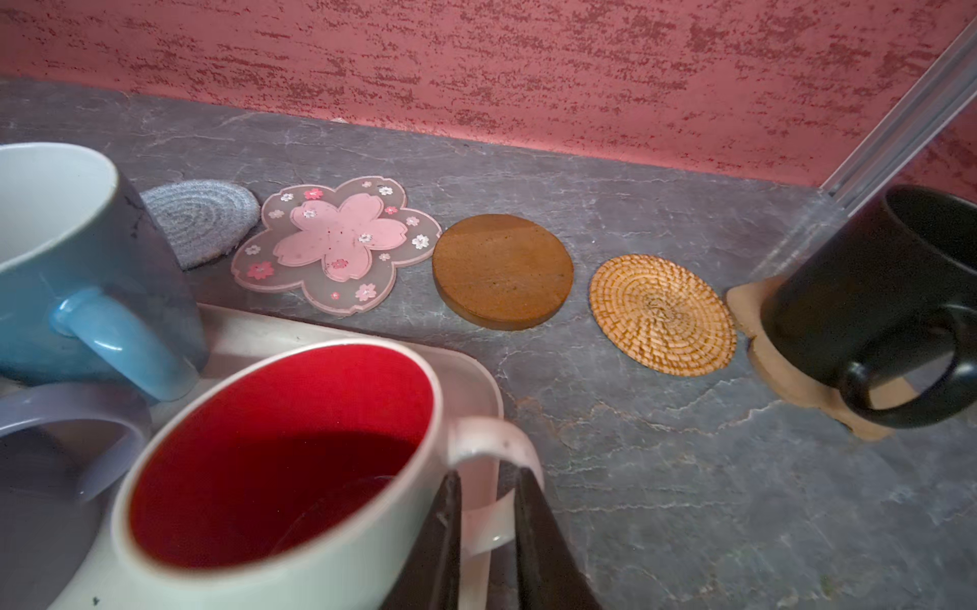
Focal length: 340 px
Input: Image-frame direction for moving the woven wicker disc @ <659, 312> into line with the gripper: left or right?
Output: Left
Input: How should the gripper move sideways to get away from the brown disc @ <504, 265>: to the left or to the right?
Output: Left
